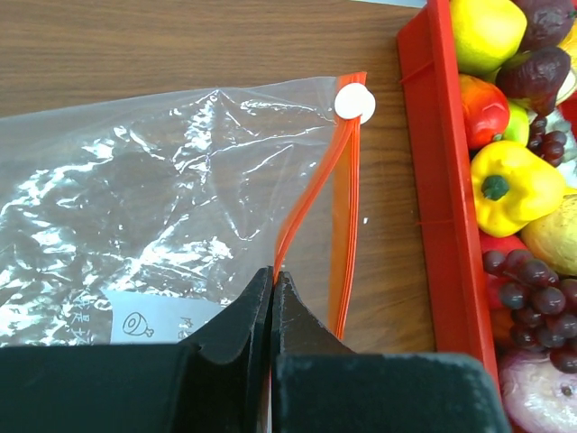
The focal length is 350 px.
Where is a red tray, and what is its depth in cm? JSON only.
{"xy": [460, 307], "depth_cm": 31.7}
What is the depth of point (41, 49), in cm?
25.1
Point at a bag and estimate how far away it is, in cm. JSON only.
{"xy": [147, 205], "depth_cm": 27.1}
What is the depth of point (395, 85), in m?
0.366
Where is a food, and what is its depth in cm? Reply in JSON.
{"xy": [489, 27], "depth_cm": 29.1}
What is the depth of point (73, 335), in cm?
24.8
